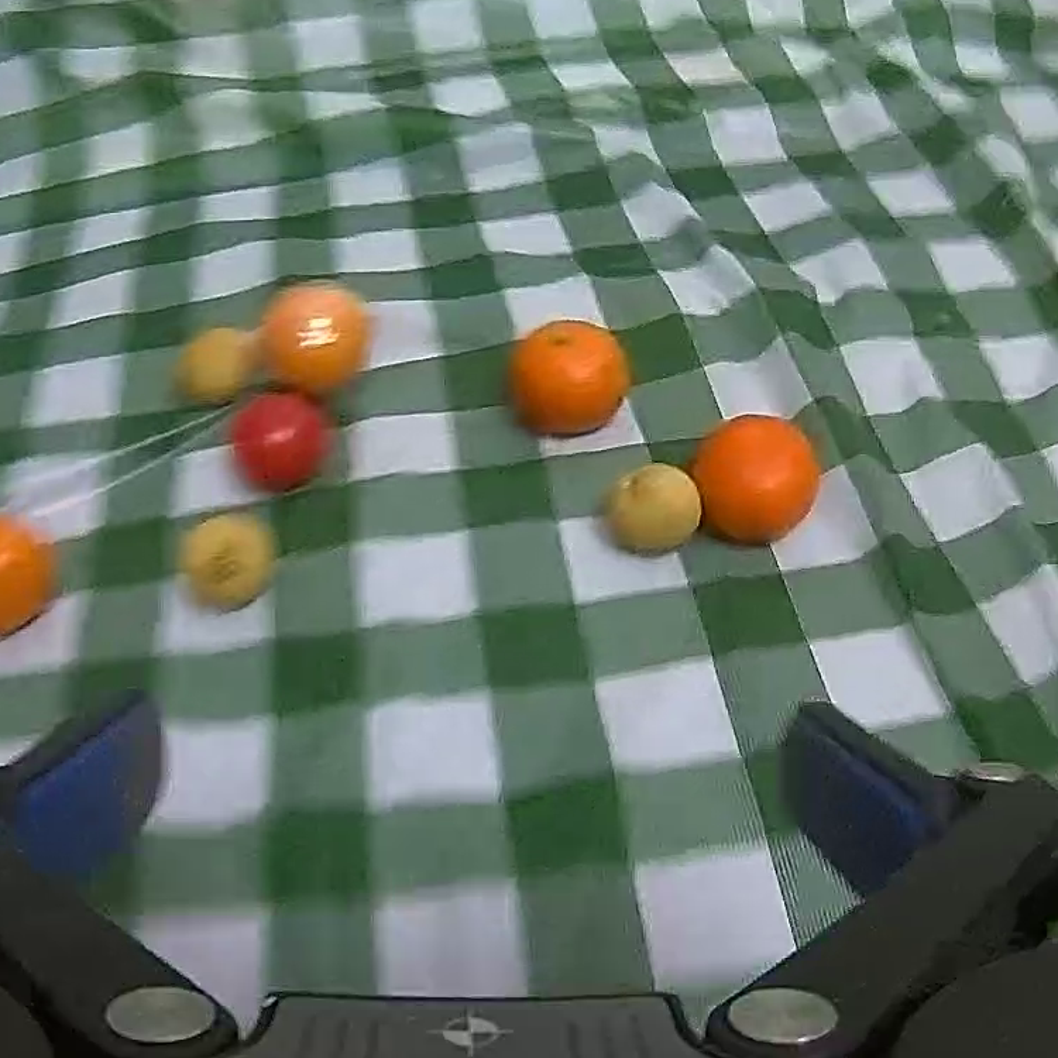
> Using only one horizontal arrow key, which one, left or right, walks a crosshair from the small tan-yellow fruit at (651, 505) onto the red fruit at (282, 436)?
left
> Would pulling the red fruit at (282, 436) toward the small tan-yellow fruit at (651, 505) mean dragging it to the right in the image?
yes
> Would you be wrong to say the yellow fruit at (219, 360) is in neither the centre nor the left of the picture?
yes
